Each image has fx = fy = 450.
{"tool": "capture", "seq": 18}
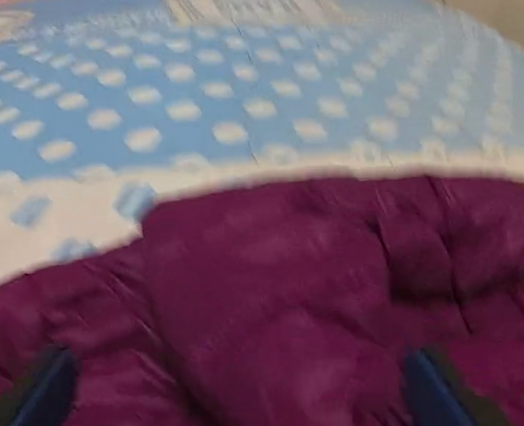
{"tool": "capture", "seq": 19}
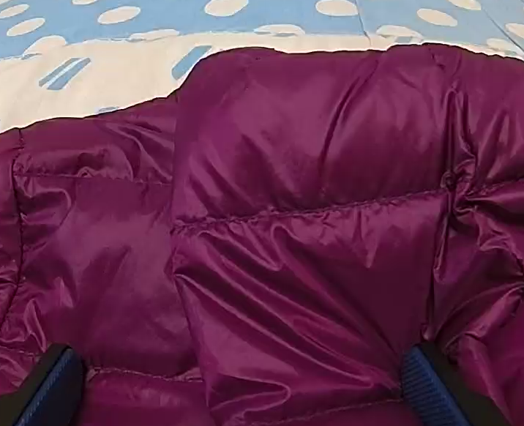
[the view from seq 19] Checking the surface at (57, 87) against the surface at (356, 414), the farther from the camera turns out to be the surface at (57, 87).
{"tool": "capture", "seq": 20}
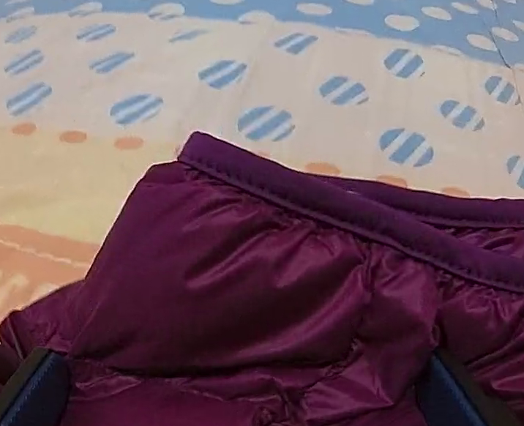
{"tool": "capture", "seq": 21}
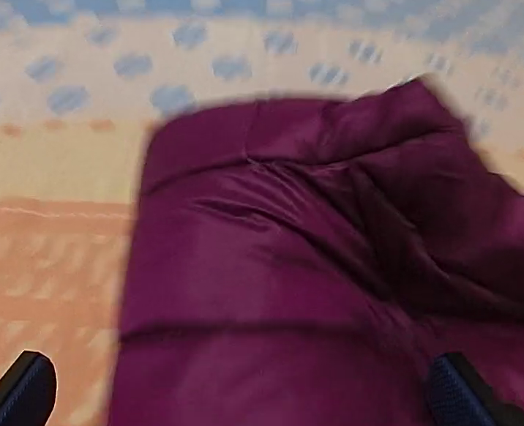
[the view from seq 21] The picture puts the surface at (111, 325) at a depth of 0.18 metres.
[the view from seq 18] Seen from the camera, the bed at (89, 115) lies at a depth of 0.40 metres.
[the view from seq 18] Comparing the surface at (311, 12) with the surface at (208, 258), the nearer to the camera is the surface at (208, 258).
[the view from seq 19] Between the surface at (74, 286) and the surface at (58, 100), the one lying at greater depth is the surface at (58, 100).
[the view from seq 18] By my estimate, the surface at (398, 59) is 0.57 metres from the camera.
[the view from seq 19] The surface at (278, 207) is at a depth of 0.10 metres.
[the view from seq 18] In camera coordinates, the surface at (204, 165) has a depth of 0.34 metres.
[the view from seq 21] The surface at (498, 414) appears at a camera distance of 0.08 metres.
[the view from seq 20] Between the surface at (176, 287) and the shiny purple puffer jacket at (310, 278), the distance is 0.03 metres.
